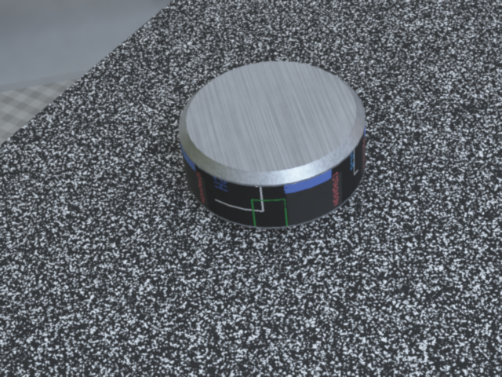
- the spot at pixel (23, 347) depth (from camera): 15.1 inches
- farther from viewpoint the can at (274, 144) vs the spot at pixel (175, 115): the spot at pixel (175, 115)
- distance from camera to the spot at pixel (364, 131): 16.4 inches
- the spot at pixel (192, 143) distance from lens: 16.2 inches
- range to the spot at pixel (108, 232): 16.8 inches
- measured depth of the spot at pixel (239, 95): 17.0 inches
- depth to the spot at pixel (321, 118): 16.4 inches
